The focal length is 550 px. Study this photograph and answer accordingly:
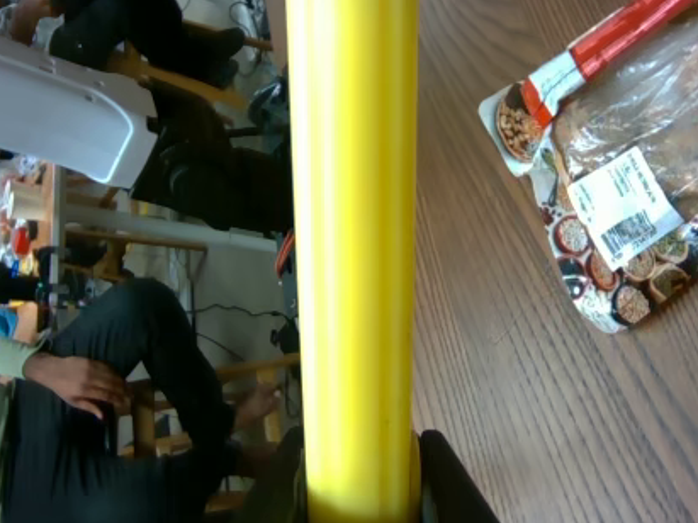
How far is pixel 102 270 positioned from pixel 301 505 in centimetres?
156.0

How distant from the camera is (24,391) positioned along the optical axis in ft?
3.159

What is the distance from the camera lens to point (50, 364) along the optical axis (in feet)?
3.153

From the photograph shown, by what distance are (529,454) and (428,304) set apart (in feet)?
0.401

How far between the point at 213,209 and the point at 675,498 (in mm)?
330

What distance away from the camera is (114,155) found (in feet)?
1.200

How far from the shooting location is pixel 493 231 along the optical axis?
0.353 metres

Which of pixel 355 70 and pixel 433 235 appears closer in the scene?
pixel 355 70

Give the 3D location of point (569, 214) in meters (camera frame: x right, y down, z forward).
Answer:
(0.117, -0.025, 0.285)

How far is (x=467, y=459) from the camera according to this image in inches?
13.50

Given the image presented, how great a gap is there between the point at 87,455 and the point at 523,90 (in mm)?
914

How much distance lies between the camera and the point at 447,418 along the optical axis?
0.360 meters

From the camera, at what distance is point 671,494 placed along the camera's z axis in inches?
9.73

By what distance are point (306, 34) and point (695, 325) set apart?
25.7 centimetres

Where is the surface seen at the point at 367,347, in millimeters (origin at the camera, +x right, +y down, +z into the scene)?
(2, 10, 68)

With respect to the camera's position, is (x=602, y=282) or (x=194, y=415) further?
(x=194, y=415)

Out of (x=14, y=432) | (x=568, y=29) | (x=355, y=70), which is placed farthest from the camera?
(x=14, y=432)

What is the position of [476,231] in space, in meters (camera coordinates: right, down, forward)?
(0.085, -0.020, 0.365)

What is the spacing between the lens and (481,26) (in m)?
0.387

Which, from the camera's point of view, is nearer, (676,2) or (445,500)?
(445,500)

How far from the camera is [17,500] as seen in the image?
2.876ft

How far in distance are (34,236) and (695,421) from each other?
3.925ft

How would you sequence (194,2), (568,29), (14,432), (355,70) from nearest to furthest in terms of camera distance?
(355,70)
(568,29)
(14,432)
(194,2)
